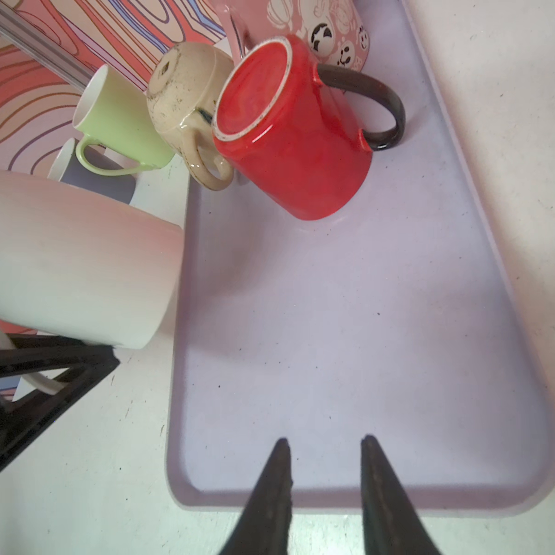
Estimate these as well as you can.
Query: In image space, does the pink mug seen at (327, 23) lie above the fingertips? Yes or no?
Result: Yes.
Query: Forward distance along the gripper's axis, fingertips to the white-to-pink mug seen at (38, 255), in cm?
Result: 9 cm in the pointing direction.
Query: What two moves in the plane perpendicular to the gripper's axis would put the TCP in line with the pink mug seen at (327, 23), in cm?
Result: To line the gripper up with the pink mug seen at (327, 23) in its own frame, it should move 1 cm right and 14 cm up.
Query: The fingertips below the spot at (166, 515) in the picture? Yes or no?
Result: No.
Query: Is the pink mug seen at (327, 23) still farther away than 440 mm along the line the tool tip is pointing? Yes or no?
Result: No.
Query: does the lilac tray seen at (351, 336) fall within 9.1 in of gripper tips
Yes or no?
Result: Yes.
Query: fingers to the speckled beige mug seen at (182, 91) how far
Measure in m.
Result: 0.29 m.
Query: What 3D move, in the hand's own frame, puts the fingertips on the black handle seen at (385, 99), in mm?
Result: The hand-frame displacement from the fingertips to the black handle seen at (385, 99) is 42 mm right, 92 mm up and 149 mm forward.
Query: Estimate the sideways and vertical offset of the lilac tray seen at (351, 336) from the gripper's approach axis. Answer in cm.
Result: The sideways and vertical offset from the gripper's axis to the lilac tray seen at (351, 336) is 2 cm right and 4 cm down.
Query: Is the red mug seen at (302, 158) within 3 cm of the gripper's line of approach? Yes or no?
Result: No.
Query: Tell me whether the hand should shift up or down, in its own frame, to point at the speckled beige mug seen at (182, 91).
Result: To aim directly at the speckled beige mug seen at (182, 91), the end effector must shift, in its own frame, up.
